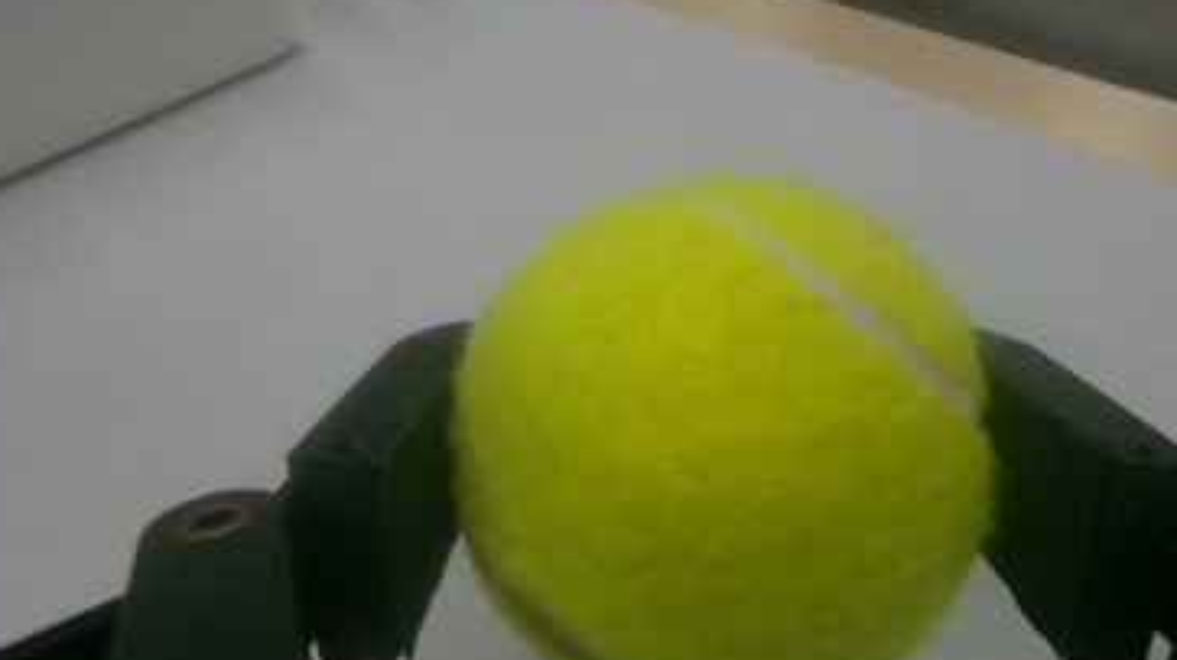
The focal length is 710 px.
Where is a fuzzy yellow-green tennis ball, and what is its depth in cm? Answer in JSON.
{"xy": [723, 460], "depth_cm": 6.6}
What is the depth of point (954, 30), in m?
1.76
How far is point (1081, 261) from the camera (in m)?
0.21
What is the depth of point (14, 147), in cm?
24.2
